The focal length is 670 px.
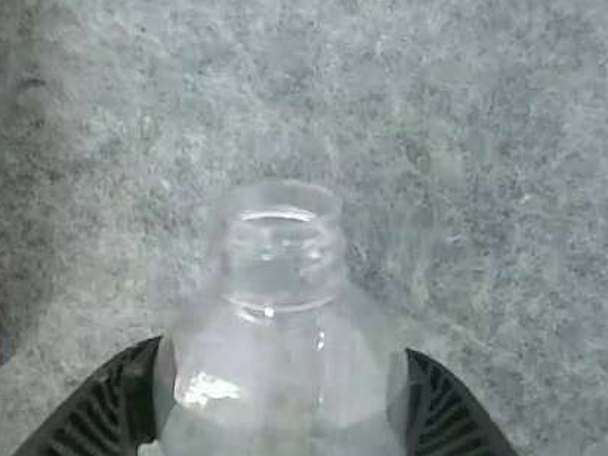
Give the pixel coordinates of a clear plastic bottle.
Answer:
(277, 406)

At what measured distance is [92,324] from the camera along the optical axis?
186 mm

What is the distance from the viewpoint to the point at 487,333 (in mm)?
184

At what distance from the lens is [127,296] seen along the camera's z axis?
0.186 metres

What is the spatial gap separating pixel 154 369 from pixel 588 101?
5.60 inches

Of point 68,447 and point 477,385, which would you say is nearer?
point 68,447

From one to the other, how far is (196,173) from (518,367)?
105 mm

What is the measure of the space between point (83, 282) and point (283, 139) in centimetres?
7.0

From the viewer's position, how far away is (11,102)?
0.195 meters

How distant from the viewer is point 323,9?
197 mm

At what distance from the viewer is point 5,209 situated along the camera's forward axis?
7.49 inches

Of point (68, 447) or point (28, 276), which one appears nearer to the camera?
point (68, 447)

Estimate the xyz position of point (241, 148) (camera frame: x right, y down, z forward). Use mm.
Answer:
(-18, -23, 192)

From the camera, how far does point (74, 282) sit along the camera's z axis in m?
0.187

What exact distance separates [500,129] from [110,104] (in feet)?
0.368

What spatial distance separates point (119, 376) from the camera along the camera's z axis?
11.8 centimetres

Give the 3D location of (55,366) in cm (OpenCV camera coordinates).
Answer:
(-6.9, 3.9, 18.4)
